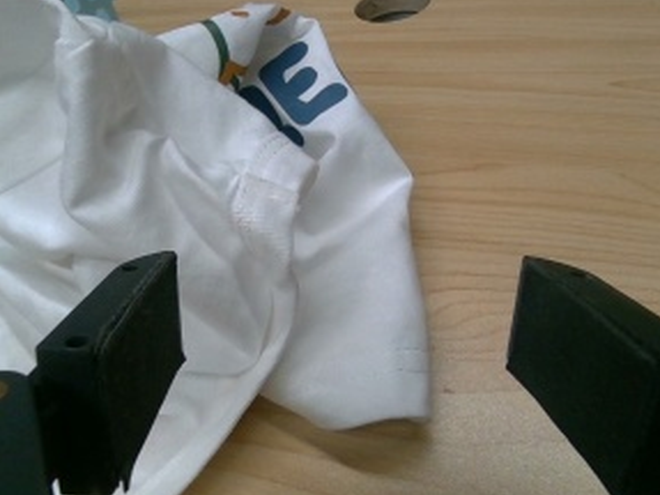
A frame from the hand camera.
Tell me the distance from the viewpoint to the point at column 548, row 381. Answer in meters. 0.088 meters
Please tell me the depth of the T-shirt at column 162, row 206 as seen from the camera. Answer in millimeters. 132 millimeters
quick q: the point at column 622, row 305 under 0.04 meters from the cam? no
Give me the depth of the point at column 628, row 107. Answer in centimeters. 22.8 centimeters
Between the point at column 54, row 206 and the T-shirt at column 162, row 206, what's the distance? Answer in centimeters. 3.6 centimeters
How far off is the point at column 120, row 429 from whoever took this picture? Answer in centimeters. 6.8 centimeters
